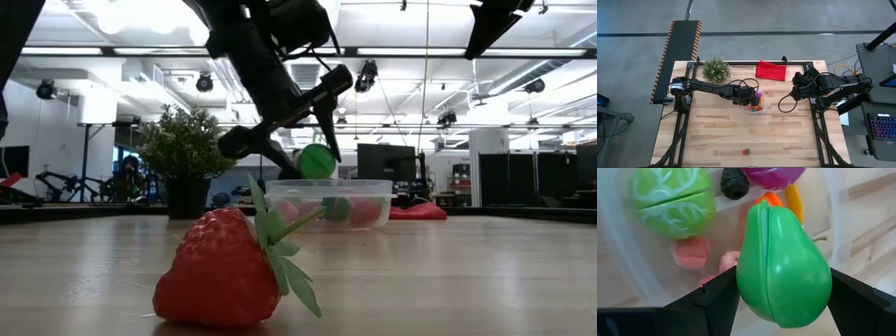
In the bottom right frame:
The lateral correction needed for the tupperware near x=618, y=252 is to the left.
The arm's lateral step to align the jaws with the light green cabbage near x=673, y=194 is 6.3 centimetres to the left.
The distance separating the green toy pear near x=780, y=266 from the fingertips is 3.5 centimetres.
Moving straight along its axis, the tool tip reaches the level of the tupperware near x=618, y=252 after 1.7 centimetres.
